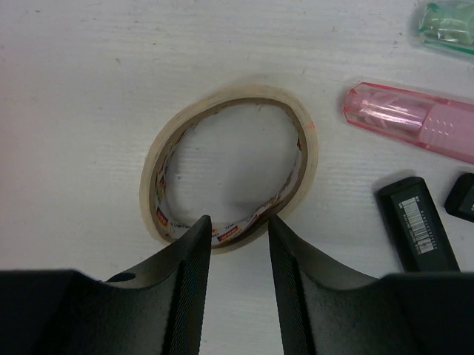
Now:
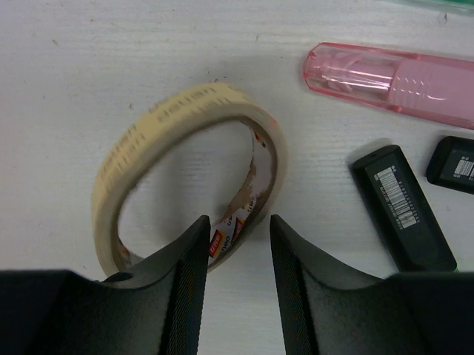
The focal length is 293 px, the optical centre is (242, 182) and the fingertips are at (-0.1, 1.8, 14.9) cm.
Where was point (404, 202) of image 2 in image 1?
[423, 229]
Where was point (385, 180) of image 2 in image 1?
[408, 208]
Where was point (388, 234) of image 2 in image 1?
[405, 256]
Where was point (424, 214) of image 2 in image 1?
[441, 242]
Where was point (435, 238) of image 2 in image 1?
[448, 263]
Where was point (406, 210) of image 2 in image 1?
[425, 237]
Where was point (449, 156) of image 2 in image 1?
[468, 191]
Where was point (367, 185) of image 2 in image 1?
[391, 211]
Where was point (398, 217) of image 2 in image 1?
[418, 242]
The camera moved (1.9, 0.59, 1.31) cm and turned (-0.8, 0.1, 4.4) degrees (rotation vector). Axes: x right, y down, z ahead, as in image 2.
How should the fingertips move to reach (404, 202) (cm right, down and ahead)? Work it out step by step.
Match in image 1: (423, 229)
Lens distortion: small, but there's too little parallax to triangulate reliably
Depth ≈ 13.7 cm
Right of the camera = (x - centre x) · depth / focal length = (404 - 242) · 13.7 / 293 = 7.6 cm
Down from the camera = (y - centre y) · depth / focal length = (202 - 182) · 13.7 / 293 = 0.9 cm
From the fingertips = (right, down, depth) - fingertips = (7.6, 0.9, 13.7) - (-0.1, 1.8, 14.9) = (7.7, -0.9, -1.2) cm
Between the fingers? no
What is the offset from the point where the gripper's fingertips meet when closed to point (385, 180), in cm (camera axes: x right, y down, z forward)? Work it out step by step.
Match in image 1: (408, 208)
Lens distortion: small
Without the rotation = (408, 208) rotated by (0.8, -0.1, -4.4) degrees = (409, 191)
Parallax in x = 409 - 385 = 24 px
Pixels from centre = 409 - 242 = 167 px
Depth = (focal length · move right - pixels from centre · move ahead) / parallax = (293 · 1.9 - 167 · 1.31) / 24 = (556.7 - 218.77) / 24 = 337.93 / 24 = 14.1 cm
Right of the camera = (x - centre x) · depth / focal length = (385 - 242) · 14.1 / 293 = 6.9 cm
Down from the camera = (y - centre y) · depth / focal length = (180 - 182) · 14.1 / 293 = -0.1 cm
From the fingertips = (right, down, depth) - fingertips = (6.9, -0.1, 14.1) - (-0.1, 1.8, 14.9) = (7.0, -1.9, -0.8) cm
Between the fingers? no
